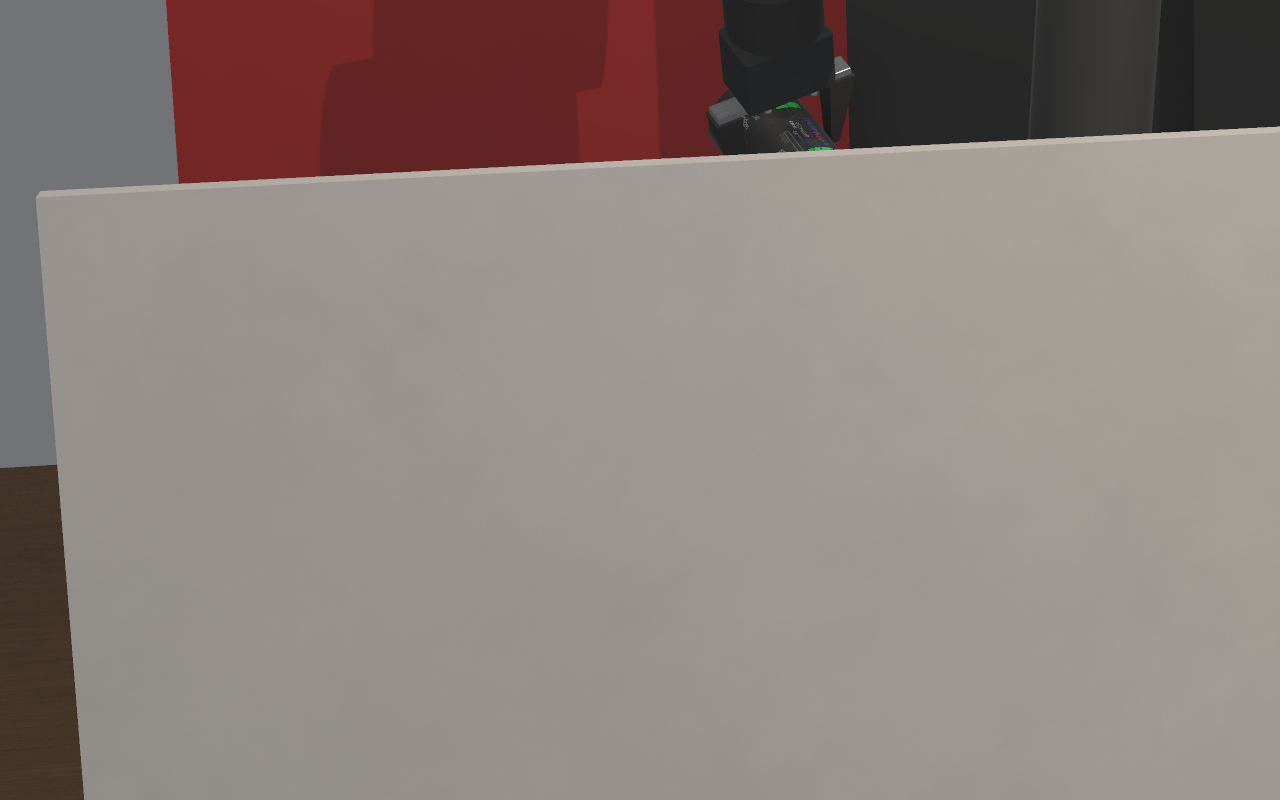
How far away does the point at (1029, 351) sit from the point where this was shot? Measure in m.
1.19 m
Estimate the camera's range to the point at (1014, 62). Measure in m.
1.96 m
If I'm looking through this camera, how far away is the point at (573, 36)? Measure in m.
2.18 m
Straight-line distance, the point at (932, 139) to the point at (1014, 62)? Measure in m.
0.08 m
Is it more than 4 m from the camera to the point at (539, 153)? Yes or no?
no
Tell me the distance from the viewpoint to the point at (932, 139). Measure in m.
1.99 m
